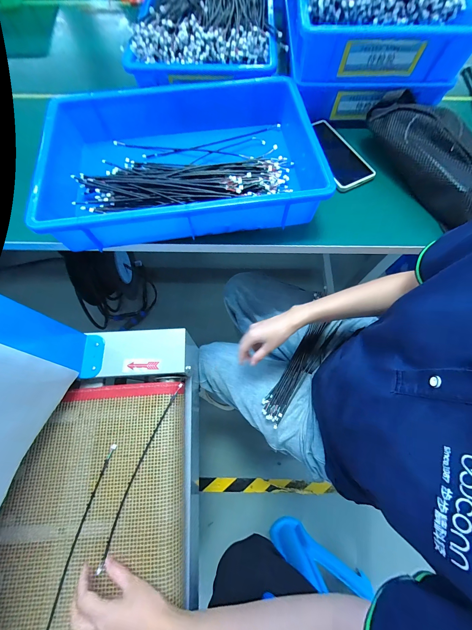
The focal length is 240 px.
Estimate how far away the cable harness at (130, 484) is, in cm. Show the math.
Edge pixels: (179, 385), (96, 576)
Real size ≈ 34.5 cm
Size in the image = √((179 − 96)² + (576 − 385)²) = 208 px
Distance from the camera = focal length × real size ÷ size in the image = 240 × 34.5 ÷ 208 = 39.8 cm
